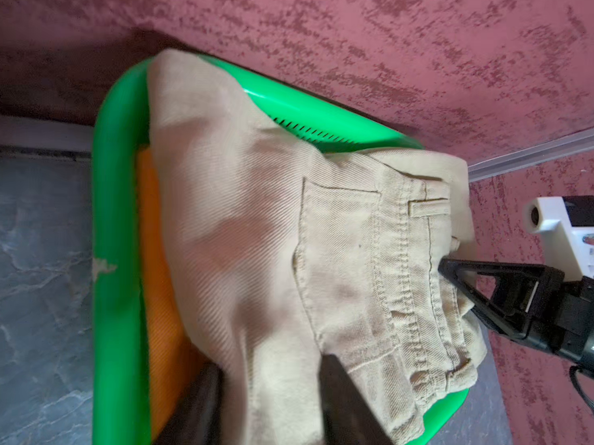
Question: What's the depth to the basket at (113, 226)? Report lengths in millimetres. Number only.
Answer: 109

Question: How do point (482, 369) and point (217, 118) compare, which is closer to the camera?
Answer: point (217, 118)

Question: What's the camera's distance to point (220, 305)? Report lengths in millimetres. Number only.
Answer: 95

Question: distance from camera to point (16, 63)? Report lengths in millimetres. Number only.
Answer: 139

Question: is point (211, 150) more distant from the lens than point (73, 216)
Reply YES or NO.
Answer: NO

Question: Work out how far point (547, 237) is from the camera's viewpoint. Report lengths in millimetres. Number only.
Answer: 314

